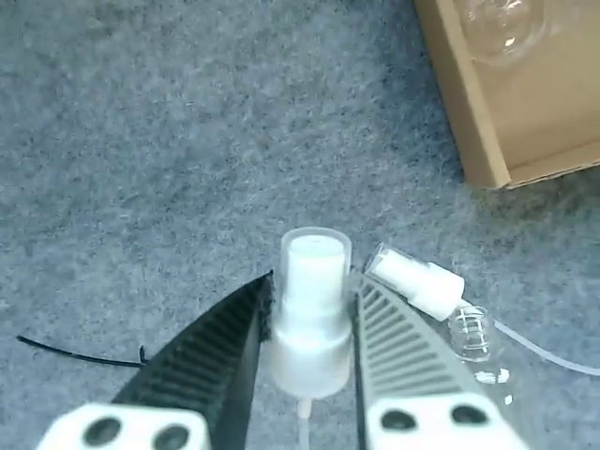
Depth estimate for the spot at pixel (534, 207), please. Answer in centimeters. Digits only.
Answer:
19.3
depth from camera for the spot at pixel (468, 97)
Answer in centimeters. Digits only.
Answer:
15.1
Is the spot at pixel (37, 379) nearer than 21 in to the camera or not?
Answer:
Yes.
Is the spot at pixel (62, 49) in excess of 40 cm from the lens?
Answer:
No.
